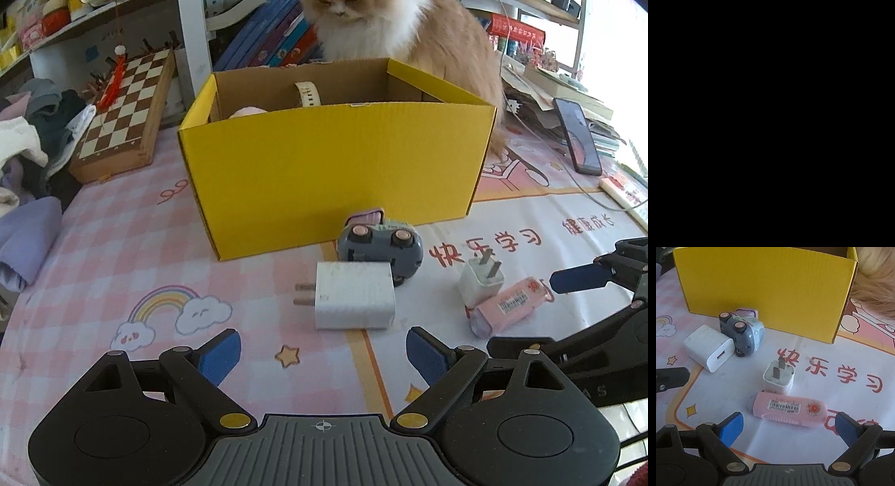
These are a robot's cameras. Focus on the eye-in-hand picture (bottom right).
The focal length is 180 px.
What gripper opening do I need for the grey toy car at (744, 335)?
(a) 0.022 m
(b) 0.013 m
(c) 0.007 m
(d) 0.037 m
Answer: d
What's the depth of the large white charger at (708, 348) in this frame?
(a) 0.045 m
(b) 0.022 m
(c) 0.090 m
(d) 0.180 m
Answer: d
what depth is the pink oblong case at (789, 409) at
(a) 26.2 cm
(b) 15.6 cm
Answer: b
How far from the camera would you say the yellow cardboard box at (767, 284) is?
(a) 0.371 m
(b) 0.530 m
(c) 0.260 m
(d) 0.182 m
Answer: d
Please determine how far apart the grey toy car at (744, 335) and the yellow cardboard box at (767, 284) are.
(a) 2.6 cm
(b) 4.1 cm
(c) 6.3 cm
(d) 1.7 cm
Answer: c
